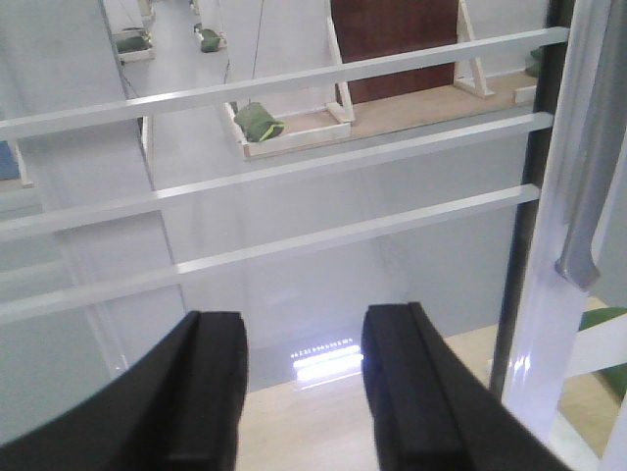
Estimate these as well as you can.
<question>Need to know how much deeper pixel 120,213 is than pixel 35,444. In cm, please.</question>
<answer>The distance from the camera to pixel 120,213 exceeds that to pixel 35,444 by 28.1 centimeters.</answer>
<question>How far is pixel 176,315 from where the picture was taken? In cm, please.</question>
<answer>Pixel 176,315 lies at roughly 40.4 centimeters from the camera.</answer>
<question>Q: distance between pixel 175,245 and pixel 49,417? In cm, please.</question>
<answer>A string stretched from pixel 175,245 to pixel 49,417 would measure 20.8 centimeters.</answer>
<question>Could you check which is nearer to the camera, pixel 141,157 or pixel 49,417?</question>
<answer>Comparing how far pixel 141,157 and pixel 49,417 are from the camera, the nearer is pixel 141,157.</answer>
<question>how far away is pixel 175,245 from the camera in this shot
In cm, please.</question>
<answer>From the lens, pixel 175,245 is about 38.5 centimeters away.</answer>
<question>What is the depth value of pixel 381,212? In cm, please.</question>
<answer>The z-distance from the camera to pixel 381,212 is 38.9 centimeters.</answer>
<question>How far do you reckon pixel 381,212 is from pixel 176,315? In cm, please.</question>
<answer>The actual distance between pixel 381,212 and pixel 176,315 is close to 18.9 centimeters.</answer>
